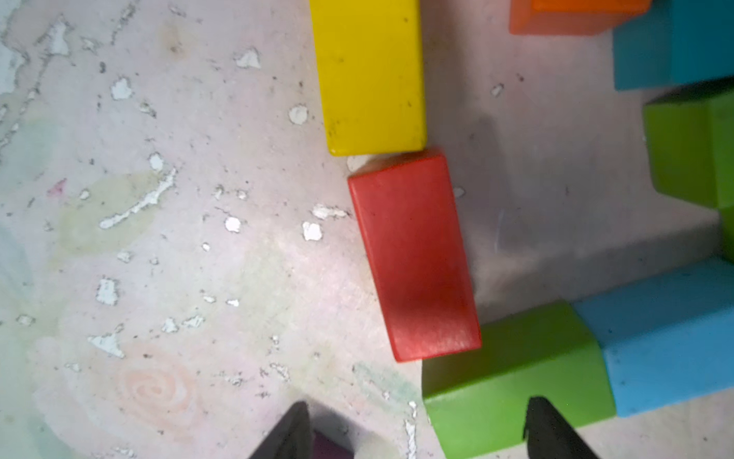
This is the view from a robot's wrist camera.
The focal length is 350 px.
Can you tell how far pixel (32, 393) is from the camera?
18.2 cm
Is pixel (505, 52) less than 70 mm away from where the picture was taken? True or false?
False
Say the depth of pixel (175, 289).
15.5 cm
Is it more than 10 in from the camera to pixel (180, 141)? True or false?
False
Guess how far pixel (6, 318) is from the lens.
17.1 cm
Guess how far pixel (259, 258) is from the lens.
14.6 cm
